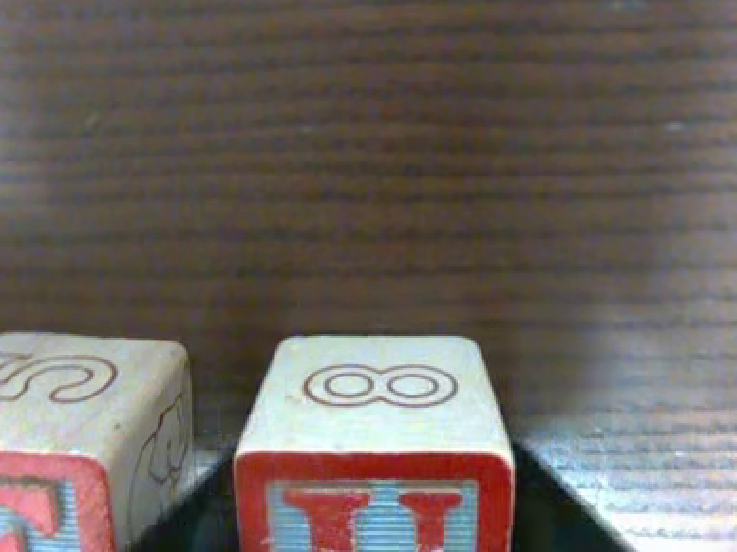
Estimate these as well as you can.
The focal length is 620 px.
What's the range from the camera to the table located at column 559, row 128, in cm? Number only.
Answer: 8.4
Guess how far point column 686, row 321 is from the lens. Answer in cm. Number only.
Answer: 9.2
If I'm looking through this camera, how far away is point column 101, row 313, in cm? Number only.
Answer: 9.4
